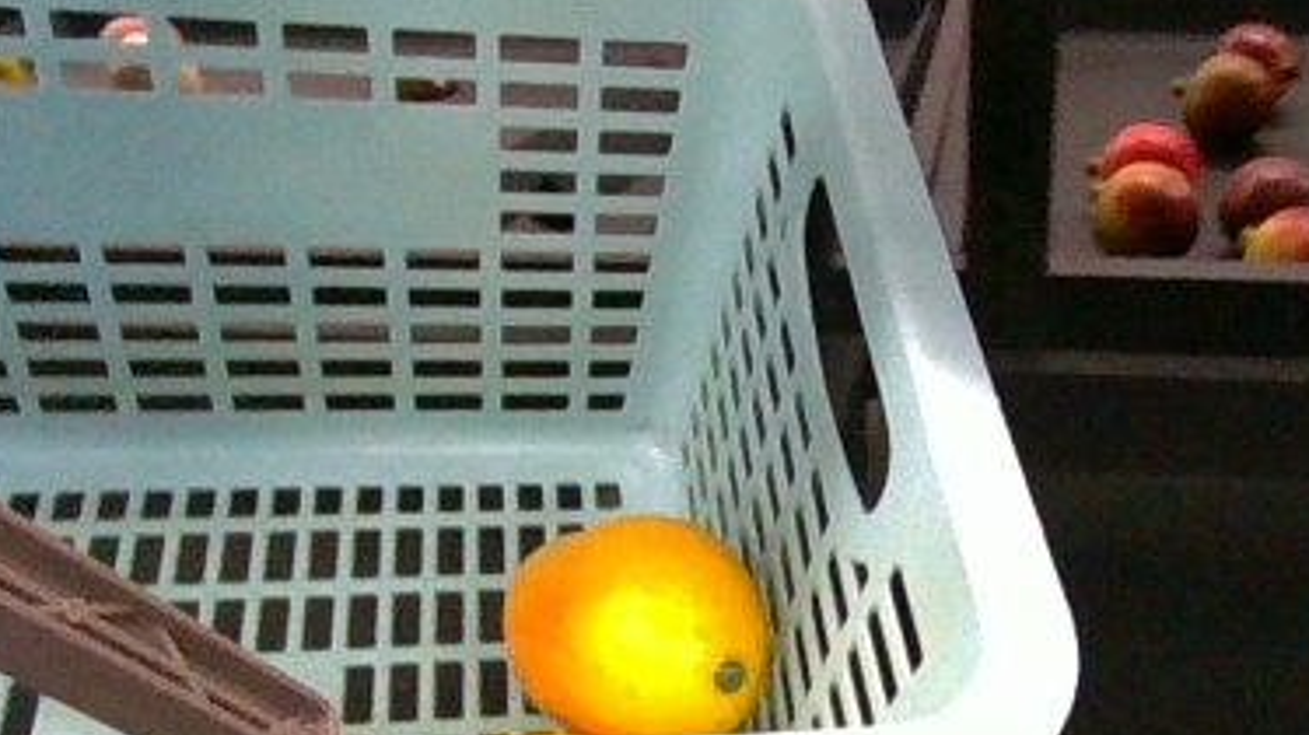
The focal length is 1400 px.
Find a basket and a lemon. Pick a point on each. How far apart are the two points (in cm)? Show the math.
Basket: at (341, 288), depth ≈ 46.1 cm
Lemon: at (635, 628), depth ≈ 37.6 cm
Difference across the image ≈ 15.2 cm
Depth difference = 46.1 - 37.6 = 8.5 cm
Straight-line distance = √(difference across the image² + depth difference²) = √(15.2² + 8.5²) = 17.4 cm
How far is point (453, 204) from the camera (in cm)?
44.6
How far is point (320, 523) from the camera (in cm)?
47.5
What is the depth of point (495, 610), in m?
0.456
